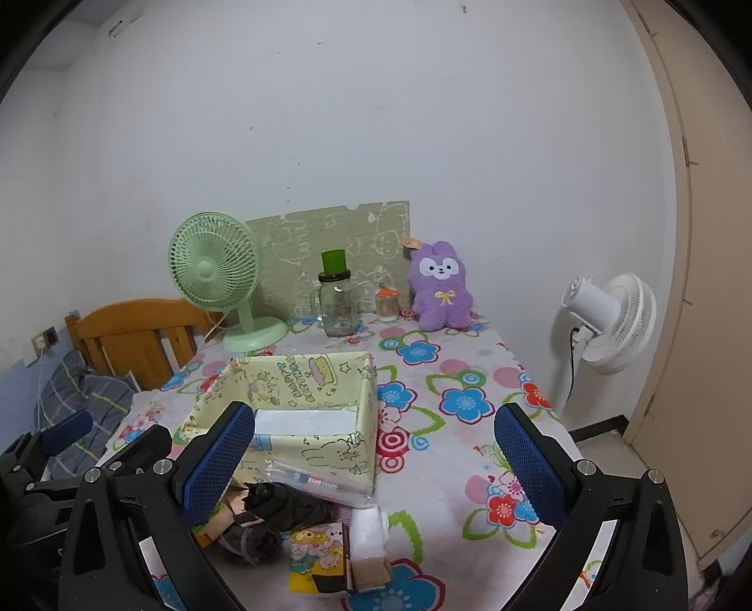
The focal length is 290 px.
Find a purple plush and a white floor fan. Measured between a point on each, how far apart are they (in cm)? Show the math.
Purple plush: at (442, 302), depth ≈ 60.5 cm
White floor fan: at (617, 315), depth ≈ 54.2 cm
Offset across the image ≈ 47.2 cm
Depth offset = 60.5 - 54.2 = 6.3 cm
Straight-line distance = √(offset across the image² + depth offset²) = √(47.2² + 6.3²) = 47.6 cm
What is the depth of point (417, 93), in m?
0.55
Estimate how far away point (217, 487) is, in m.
0.07
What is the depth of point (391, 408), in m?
0.40
